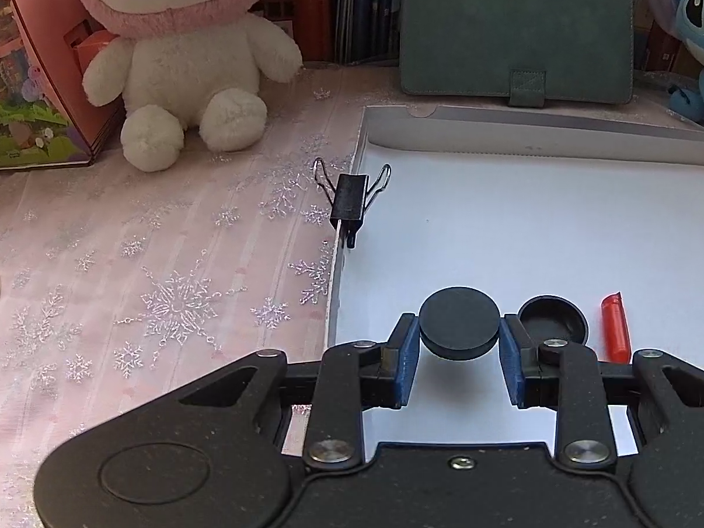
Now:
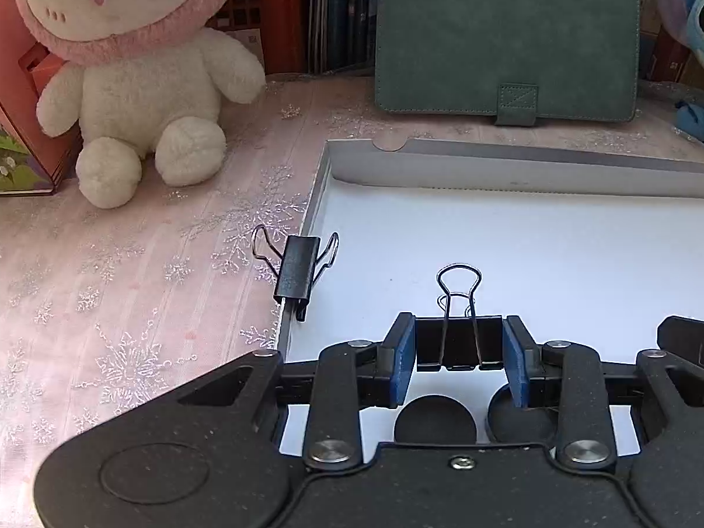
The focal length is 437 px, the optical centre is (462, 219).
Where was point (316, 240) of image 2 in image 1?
[366, 178]
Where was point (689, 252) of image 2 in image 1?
[687, 206]
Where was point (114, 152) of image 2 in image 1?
[162, 118]
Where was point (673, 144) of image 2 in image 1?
[668, 124]
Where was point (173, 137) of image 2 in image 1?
[221, 103]
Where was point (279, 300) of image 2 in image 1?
[335, 223]
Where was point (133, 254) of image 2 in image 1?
[180, 207]
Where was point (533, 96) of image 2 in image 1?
[541, 80]
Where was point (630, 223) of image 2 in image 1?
[633, 181]
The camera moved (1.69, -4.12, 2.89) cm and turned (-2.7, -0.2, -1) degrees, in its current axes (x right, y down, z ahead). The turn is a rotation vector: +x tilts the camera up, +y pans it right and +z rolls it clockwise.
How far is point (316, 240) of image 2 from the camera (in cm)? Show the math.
Match in image 1: (366, 178)
Lens distortion: small
Corrected for the turn = (366, 178) rotated by (2.7, 0.2, 1) degrees = (368, 155)
Shift in y = 155 - 240 = -85 px
Pixels from centre = 155 - 219 = -64 px
Depth = (focal length * move down - pixels from centre * move ahead) / shift = (437 * (-4.12) - (-64) * 2.89) / (-85) = (-1800.44 - (-184.96)) / (-85) = -1615.48 / (-85) = 19.0 cm
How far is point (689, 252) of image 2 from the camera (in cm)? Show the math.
Match in image 1: (687, 206)
Lens distortion: too large to triangulate
Depth ≈ 25.2 cm
